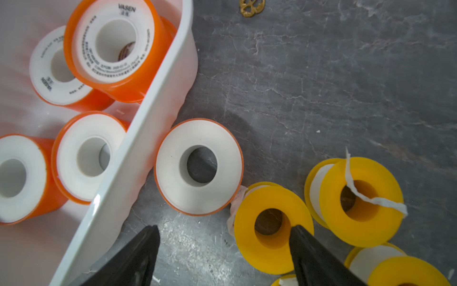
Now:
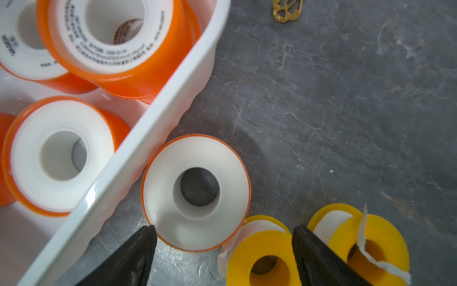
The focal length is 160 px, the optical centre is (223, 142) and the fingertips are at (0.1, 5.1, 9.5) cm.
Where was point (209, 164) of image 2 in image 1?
[204, 141]
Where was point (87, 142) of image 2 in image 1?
[109, 143]
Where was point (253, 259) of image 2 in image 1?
[256, 214]
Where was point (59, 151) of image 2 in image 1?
[90, 156]
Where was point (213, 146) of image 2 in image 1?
[206, 126]
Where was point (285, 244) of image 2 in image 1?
[281, 196]
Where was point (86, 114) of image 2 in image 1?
[107, 122]
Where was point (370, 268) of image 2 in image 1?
[366, 206]
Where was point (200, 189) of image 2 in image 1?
[204, 170]
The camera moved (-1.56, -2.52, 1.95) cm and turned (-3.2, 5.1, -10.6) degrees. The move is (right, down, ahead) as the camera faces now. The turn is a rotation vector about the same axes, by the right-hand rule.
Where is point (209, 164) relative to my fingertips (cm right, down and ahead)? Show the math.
In image 1: (204, 141)
Lens distortion: small
Without the rotation = (204, 141) rotated by (3.2, -5.1, 10.6) degrees = (191, 127)
Disparity in y = 127 - 164 = -37 px
Pixels from centre = 127 - 142 = -15 px
Depth = (focal length × move down - pixels from centre × move ahead) / disparity = (160 × (-2.52) - (-15) × 1.95) / (-37) = (-403.2 - (-29.25)) / (-37) = -373.95 / (-37) = 10.1 cm
Right of the camera = (x - centre x) × depth / focal length = (209 - 223) × 10.1 / 160 = -0.9 cm
Down from the camera = (y - centre y) × depth / focal length = (164 - 142) × 10.1 / 160 = 1.4 cm
From the fingertips = (right, down, depth) - fingertips = (-0.9, 1.4, 10.1) - (0.1, 5.1, 9.5) = (-1.0, -3.7, 0.6) cm
Is that point where the fingertips would close? no
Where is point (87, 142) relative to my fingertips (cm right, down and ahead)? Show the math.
In image 1: (109, 143)
Lens distortion: small
Without the rotation = (109, 143) rotated by (3.2, -5.1, 10.6) degrees = (88, 110)
Disparity in y = 110 - 142 = -32 px
Pixels from centre = 110 - 142 = -32 px
Depth = (focal length × move down - pixels from centre × move ahead) / disparity = (160 × (-2.52) - (-32) × 1.95) / (-32) = (-403.2 - (-62.4)) / (-32) = -340.8 / (-32) = 10.7 cm
Right of the camera = (x - centre x) × depth / focal length = (87 - 223) × 10.7 / 160 = -9.1 cm
Down from the camera = (y - centre y) × depth / focal length = (142 - 142) × 10.7 / 160 = 0.0 cm
From the fingertips = (right, down, depth) - fingertips = (-9.1, 0.0, 10.7) - (0.1, 5.1, 9.5) = (-9.2, -5.1, 1.2) cm
Is that point where the fingertips would close? no
